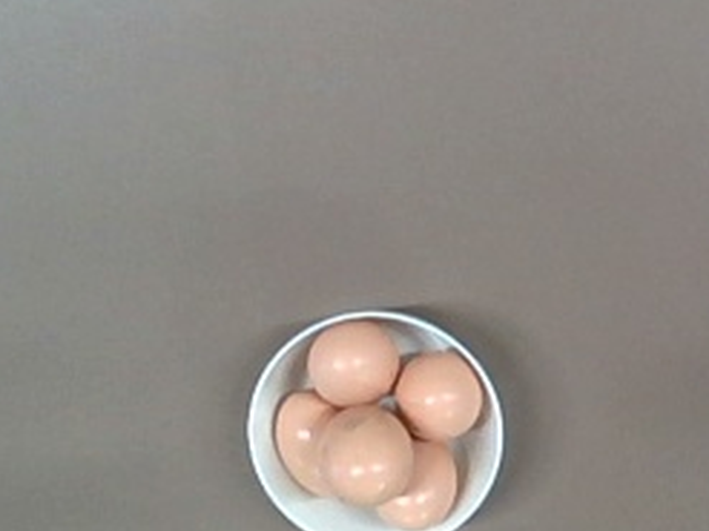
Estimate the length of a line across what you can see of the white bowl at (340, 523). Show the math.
True size ≈ 11.9 cm
Opposite edges: (248, 431), (500, 431)
Size in pixels = 500 - 248 = 252 px
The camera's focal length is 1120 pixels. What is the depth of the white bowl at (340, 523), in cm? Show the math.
Distance from the camera = focal length · true size / size in pixels = 1120 · 11.9 / 252 = 52.9 cm
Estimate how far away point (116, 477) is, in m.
0.57
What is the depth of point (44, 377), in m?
0.56
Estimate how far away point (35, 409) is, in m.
0.56
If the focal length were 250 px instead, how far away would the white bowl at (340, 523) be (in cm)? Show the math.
Distance from the camera = focal length · true size / size in pixels = 250 · 11.9 / 252 = 11.8 cm
